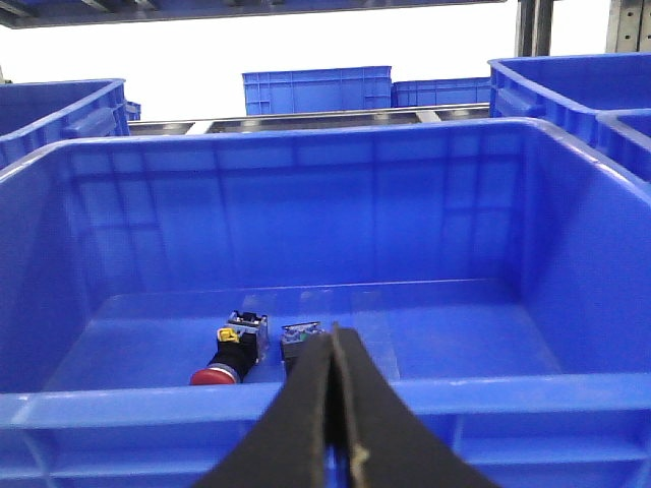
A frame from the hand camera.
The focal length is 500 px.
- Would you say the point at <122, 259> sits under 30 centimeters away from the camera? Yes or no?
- no
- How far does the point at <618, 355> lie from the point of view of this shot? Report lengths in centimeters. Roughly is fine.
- 31 centimeters
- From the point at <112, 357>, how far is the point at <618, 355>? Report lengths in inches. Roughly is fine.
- 15 inches
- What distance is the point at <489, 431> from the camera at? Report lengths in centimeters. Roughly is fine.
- 16 centimeters
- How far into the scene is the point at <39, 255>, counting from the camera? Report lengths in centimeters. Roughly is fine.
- 39 centimeters
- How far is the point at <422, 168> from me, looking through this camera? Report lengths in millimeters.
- 439 millimeters
